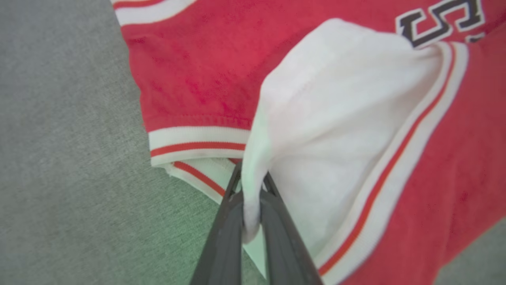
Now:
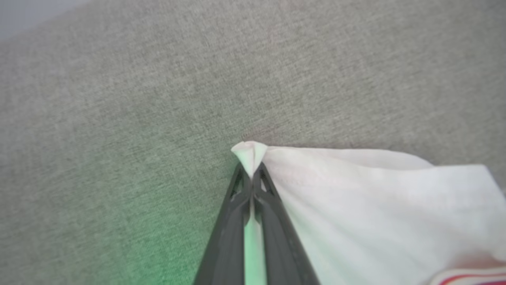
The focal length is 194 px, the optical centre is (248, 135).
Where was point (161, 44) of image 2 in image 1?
out of view
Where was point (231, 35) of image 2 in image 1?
out of view
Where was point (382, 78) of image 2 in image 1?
out of view
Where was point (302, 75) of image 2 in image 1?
out of view
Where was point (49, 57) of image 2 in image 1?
out of view
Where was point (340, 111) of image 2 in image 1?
out of view
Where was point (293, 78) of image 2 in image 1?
out of view
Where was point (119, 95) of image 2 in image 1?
out of view
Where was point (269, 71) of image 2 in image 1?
out of view
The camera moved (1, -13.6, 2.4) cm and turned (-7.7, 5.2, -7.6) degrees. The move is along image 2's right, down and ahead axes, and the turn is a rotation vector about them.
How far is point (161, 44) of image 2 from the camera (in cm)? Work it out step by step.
Same point in image 1: out of view, so can't triangulate
Estimated depth ≈ 10.1 cm
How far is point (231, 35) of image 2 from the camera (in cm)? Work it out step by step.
Same point in image 1: out of view, so can't triangulate
Estimated depth ≈ 10.4 cm
